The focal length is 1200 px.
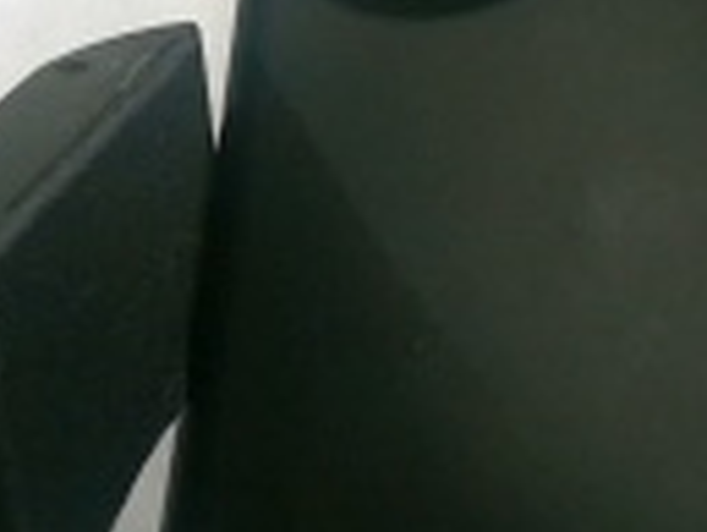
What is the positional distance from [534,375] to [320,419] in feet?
0.047

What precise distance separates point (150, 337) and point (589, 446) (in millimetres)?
29

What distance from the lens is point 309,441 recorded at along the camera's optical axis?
0.082m

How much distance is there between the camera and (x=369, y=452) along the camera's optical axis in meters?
0.081

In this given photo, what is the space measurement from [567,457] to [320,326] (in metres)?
0.019

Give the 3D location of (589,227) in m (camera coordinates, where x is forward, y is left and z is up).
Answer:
(0.081, -0.016, 0.003)

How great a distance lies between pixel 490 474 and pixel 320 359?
0.045ft

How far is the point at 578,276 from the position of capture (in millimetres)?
80

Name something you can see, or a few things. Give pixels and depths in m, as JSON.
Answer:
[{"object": "black phone case", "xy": [676, 282], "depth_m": 0.079}]

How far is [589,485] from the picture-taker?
77 millimetres

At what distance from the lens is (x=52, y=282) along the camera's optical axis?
0.224 feet

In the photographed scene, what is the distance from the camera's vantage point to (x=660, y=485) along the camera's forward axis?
76 millimetres

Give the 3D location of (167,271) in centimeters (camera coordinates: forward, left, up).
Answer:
(8.2, 1.2, 0.0)

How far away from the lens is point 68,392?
0.233 feet

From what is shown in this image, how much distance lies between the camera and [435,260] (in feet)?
0.270
